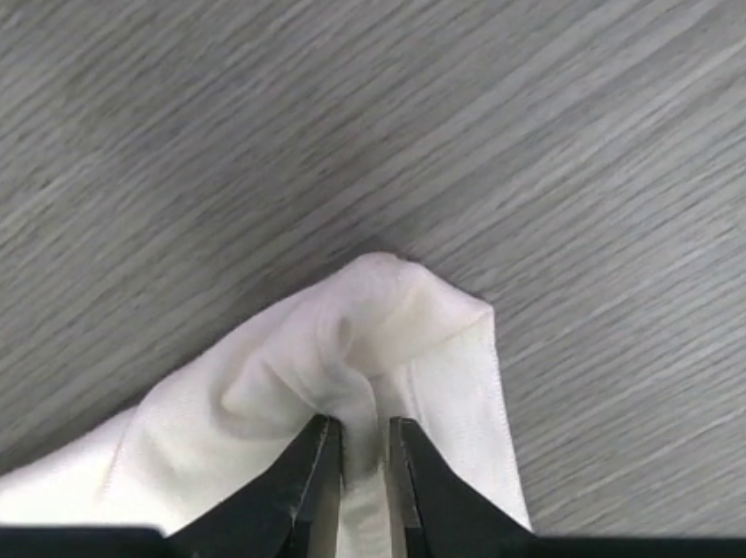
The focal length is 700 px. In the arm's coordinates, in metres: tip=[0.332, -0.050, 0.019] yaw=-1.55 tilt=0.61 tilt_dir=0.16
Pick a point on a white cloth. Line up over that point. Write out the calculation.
White cloth: pixel (381, 341)
Spot straight below the gripper: (362, 434)
Gap right in the image: about 0.004 m
Gap up in the image: about 0.021 m
Image right, in the arm's axes = (cos(yaw), sin(yaw)) = (cos(-1.55), sin(-1.55)) = (0.021, -1.000)
Image up, in the arm's axes = (-sin(yaw), cos(yaw)) = (1.000, 0.021)
Move = gap right * image right + gap up * image up = 0.004 * (0.021, -1.000) + 0.021 * (1.000, 0.021) = (0.021, -0.004) m
New position = tip + move = (0.332, -0.050) + (0.021, -0.004) = (0.353, -0.054) m
Distance to move = sqrt(0.021^2 + (-0.004)^2) = 0.021 m
Lined up before the move (within 0.02 m)? 0.021 >= 0.02, so no
